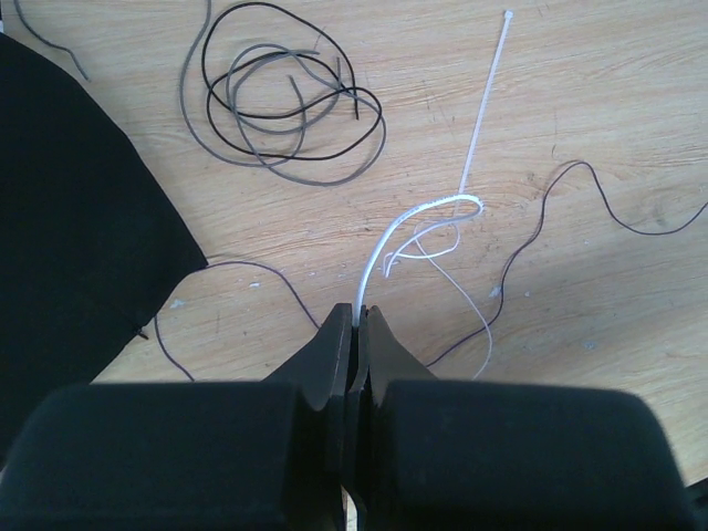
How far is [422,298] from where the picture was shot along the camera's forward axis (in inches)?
16.31

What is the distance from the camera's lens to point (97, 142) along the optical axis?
1.091 feet

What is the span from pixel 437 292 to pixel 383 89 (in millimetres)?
211

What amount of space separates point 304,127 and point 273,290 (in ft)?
0.514

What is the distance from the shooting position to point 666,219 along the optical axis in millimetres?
483

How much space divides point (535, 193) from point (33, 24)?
49.6 cm

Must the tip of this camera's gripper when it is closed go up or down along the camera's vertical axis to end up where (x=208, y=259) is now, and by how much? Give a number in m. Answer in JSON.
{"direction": "up", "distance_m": 0.024}

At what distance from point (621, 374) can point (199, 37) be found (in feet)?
1.762

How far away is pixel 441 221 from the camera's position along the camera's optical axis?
0.429 m

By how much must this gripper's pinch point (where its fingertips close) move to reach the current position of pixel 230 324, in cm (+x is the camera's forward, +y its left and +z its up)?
(22.6, 10.1, -3.3)

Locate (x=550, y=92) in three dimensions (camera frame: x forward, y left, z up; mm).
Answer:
(474, -216, 192)

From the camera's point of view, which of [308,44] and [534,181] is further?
[534,181]

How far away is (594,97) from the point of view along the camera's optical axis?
0.485 m

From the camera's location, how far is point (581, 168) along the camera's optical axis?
18.49 inches

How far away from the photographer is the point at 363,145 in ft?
1.386

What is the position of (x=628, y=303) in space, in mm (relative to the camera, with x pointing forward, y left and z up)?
(459, -294, -40)

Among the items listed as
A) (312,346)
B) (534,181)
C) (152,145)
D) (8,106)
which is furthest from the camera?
(534,181)

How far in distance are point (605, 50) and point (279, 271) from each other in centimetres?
45.3

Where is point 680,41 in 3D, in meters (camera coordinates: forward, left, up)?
(0.520, -0.395, 0.272)

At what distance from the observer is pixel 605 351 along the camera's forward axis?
44.7 cm

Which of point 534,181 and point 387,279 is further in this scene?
point 534,181

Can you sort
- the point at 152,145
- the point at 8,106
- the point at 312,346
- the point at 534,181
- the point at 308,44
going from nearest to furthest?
1. the point at 312,346
2. the point at 8,106
3. the point at 152,145
4. the point at 308,44
5. the point at 534,181

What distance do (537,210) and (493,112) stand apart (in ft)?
0.373

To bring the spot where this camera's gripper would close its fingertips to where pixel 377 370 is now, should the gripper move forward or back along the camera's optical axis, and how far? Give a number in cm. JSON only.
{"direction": "back", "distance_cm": 6.3}

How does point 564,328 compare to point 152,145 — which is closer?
point 152,145

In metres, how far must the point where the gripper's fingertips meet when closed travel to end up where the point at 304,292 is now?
0.246

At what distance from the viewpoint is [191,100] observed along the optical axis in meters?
0.395
